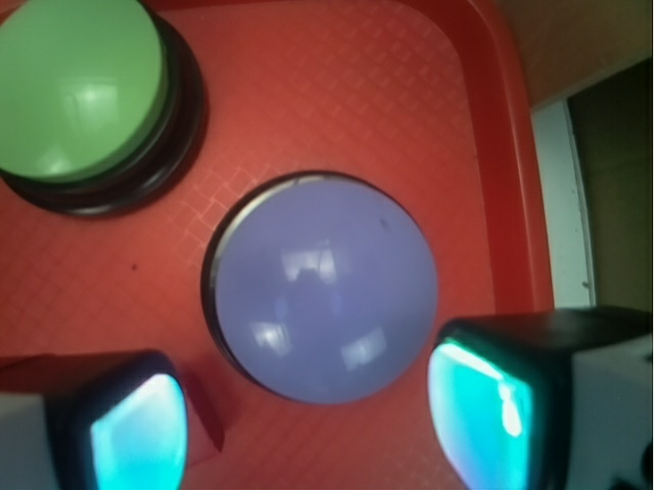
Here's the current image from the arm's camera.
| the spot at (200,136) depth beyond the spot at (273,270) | 31 mm |
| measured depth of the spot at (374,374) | 107 mm |
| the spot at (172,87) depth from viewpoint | 111 mm |
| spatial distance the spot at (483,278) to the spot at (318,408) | 91 mm |
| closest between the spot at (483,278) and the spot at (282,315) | the spot at (282,315) |
